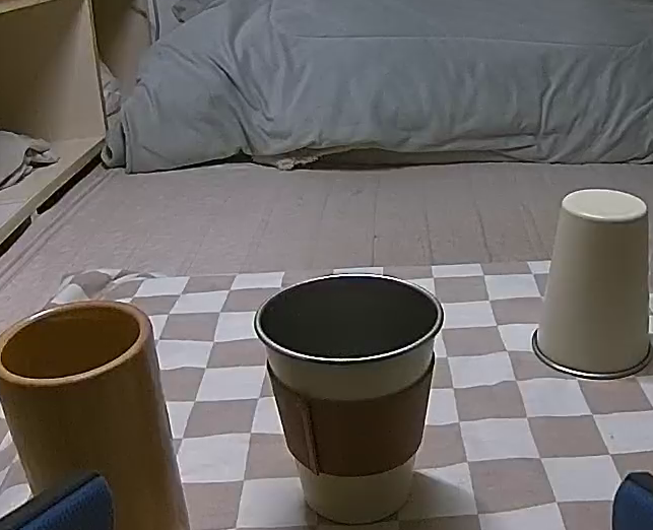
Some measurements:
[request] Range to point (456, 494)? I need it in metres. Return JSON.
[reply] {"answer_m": 0.372}
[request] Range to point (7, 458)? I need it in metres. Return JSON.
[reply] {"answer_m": 0.456}
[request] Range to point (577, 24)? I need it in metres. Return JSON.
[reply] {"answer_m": 1.179}
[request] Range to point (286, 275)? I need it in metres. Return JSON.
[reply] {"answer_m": 0.621}
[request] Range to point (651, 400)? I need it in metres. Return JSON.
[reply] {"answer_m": 0.431}
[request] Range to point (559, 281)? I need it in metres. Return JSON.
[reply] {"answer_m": 0.469}
